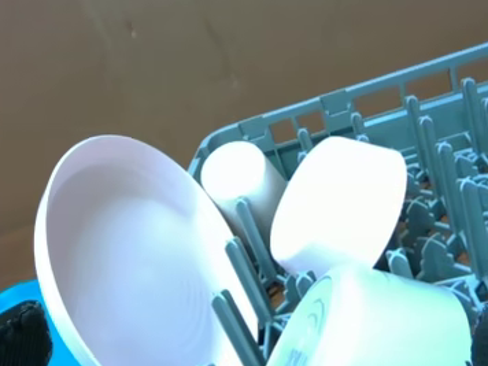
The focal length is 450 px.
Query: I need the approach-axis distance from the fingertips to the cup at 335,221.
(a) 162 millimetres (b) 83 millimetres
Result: (a)
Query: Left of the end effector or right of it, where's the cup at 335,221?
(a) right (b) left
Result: (a)
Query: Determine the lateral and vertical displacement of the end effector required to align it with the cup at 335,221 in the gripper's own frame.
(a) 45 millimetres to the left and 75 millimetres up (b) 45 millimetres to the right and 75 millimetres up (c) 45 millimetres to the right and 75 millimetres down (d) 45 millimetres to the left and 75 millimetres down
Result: (c)
